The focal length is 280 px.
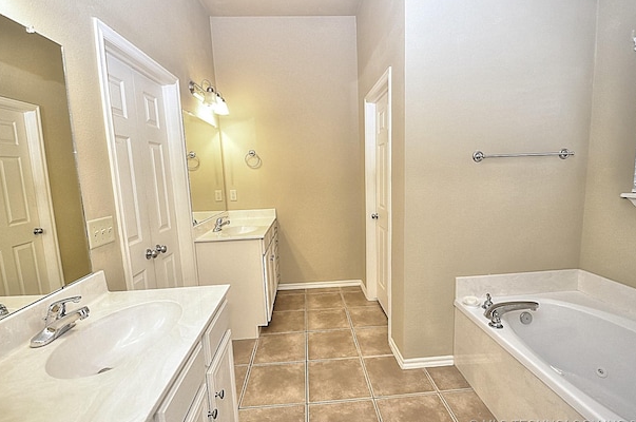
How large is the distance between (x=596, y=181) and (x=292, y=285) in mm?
2870

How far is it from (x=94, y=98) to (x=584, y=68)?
9.05ft

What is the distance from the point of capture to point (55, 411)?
0.62m

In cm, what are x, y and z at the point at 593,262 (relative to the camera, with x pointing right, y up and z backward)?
(183, -34, -184)

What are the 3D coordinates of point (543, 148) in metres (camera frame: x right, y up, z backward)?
(1.46, 0.40, -1.80)

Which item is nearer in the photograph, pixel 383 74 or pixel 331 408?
pixel 331 408

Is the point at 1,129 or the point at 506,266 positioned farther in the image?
the point at 506,266

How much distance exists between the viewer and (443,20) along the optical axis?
65.5 inches

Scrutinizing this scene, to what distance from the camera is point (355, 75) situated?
317cm

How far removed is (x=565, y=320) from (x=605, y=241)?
0.56m

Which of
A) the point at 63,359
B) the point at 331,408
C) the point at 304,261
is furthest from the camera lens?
the point at 304,261

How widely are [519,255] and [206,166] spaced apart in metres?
2.64

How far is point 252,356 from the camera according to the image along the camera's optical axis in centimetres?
218

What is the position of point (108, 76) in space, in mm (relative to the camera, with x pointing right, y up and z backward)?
(-1030, 660, -1416)

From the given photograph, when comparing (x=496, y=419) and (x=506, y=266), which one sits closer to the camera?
(x=496, y=419)

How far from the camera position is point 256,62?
3.11 m

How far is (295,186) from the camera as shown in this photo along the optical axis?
10.7 ft

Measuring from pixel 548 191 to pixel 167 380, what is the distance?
2287 mm

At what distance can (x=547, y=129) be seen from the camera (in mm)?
1797

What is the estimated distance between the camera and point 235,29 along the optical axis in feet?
10.0

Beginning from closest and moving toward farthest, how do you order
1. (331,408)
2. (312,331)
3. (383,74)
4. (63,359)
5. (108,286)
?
(63,359) < (108,286) < (331,408) < (383,74) < (312,331)

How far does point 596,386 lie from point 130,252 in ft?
8.69

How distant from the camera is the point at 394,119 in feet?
6.19
